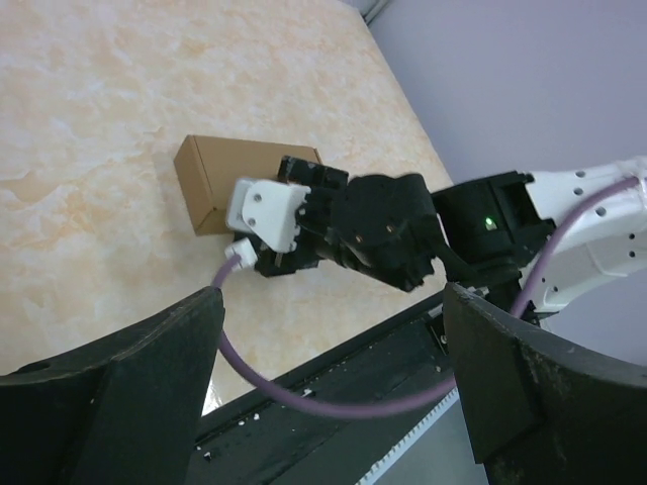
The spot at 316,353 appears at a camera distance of 0.462 m.
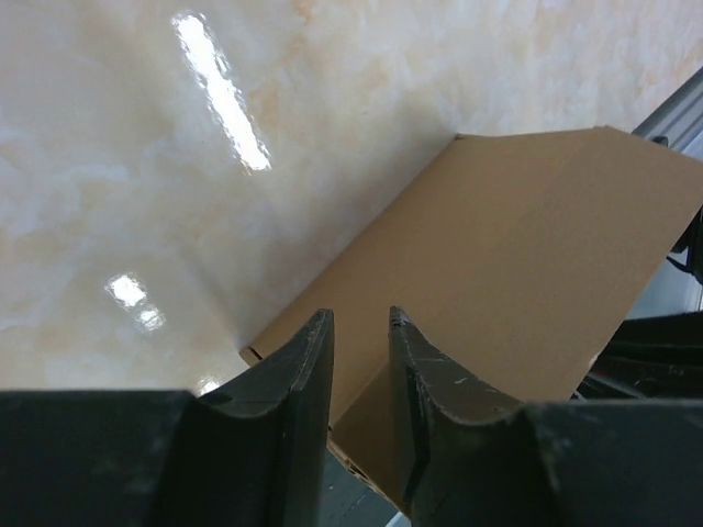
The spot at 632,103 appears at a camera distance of 0.403 m.
